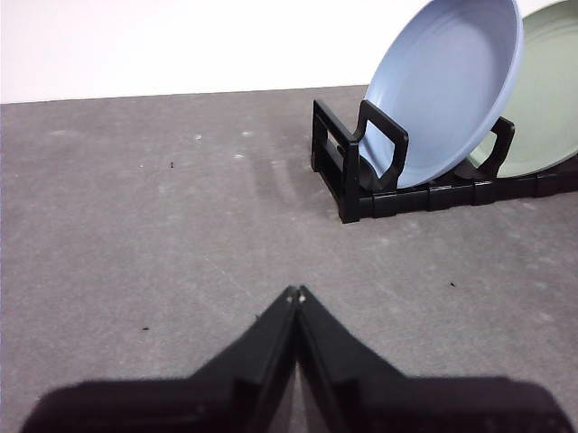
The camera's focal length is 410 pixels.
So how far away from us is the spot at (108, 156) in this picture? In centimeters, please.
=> 48.4
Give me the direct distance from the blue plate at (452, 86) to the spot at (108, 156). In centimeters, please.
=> 38.2
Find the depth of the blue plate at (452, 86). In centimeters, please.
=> 38.5
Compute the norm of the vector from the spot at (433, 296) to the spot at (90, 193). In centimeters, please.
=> 33.5
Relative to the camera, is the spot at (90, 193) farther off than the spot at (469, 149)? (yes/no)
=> Yes.
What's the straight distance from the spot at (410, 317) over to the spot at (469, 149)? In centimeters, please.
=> 14.0
